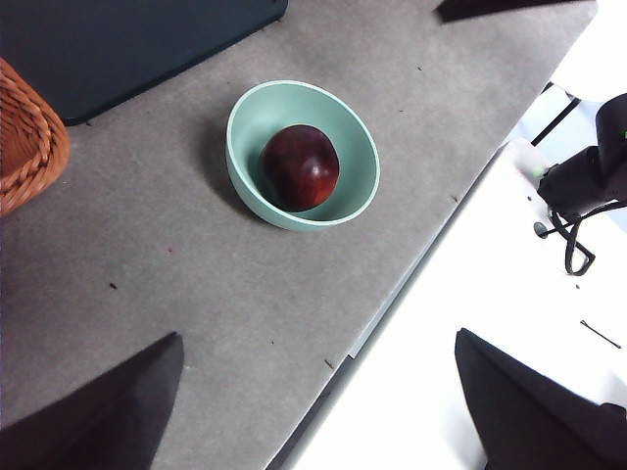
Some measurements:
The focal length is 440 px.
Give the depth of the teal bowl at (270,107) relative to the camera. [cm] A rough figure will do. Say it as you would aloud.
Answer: thirty-six centimetres
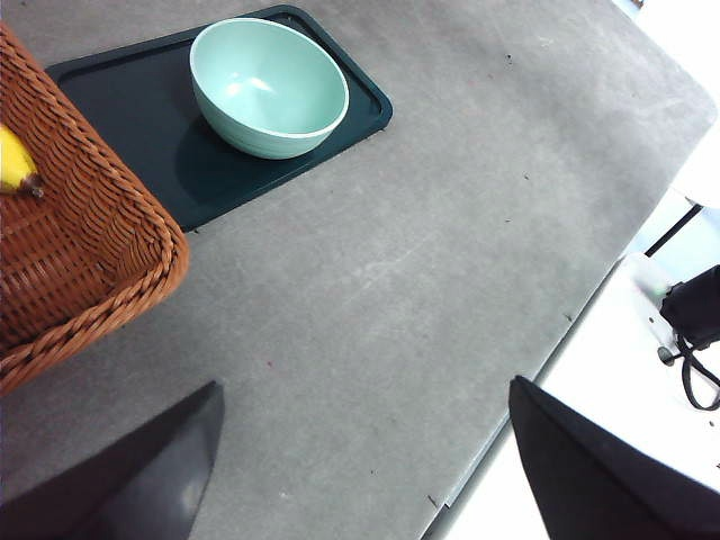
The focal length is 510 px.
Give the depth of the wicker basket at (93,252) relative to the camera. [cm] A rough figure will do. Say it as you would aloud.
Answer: thirty-two centimetres
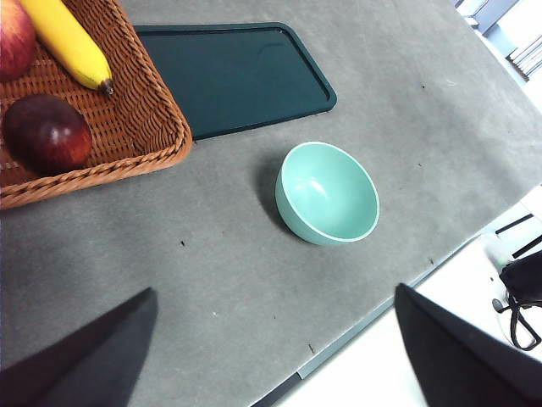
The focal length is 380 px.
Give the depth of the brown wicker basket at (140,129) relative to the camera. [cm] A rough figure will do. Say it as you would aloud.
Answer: thirty-eight centimetres
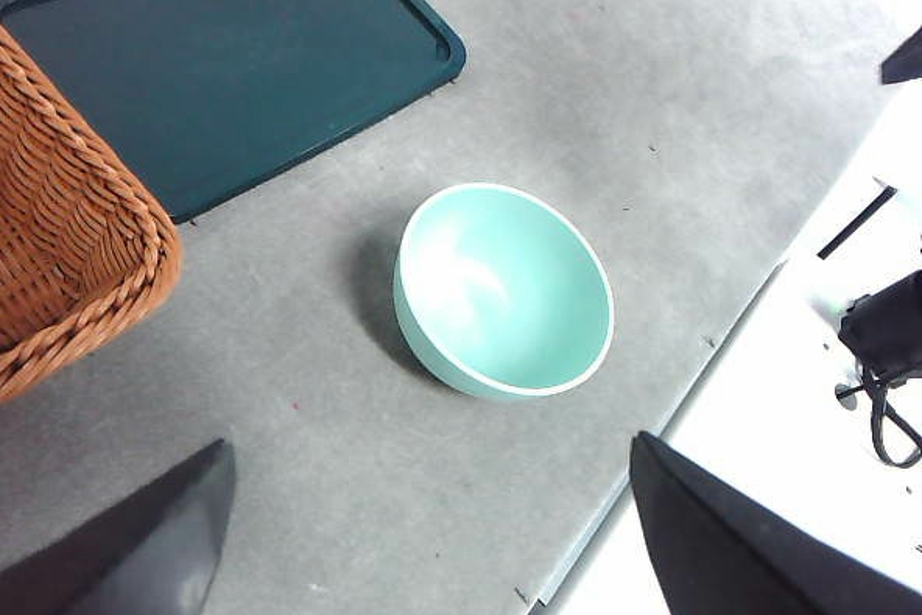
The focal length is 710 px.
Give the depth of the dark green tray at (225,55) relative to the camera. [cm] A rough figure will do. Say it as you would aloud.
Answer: forty-two centimetres
